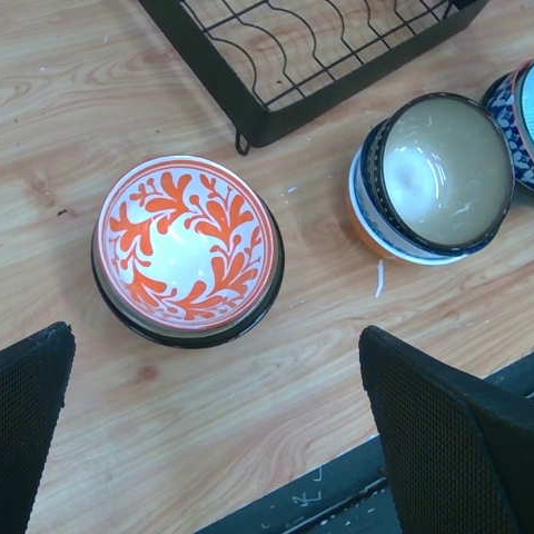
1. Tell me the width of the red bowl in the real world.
The estimated width of the red bowl is 123 millimetres.
